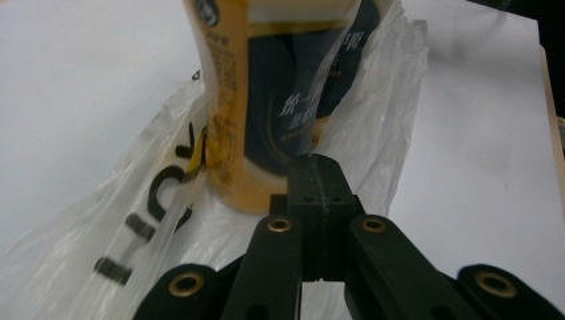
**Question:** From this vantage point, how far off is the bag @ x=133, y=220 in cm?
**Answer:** 15.8 cm

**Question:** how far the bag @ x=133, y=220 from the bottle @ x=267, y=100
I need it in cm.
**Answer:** 10.6 cm

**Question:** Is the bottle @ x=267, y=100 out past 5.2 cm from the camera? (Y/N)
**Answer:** Y

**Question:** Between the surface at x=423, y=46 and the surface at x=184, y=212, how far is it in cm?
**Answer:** 30.9 cm

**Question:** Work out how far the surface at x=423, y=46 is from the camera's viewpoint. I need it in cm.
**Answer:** 32.3 cm

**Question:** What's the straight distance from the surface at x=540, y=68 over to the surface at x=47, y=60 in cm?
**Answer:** 49.2 cm

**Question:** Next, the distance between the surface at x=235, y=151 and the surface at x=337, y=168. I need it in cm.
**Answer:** 5.4 cm

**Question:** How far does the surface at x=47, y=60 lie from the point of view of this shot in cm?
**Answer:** 23.2 cm

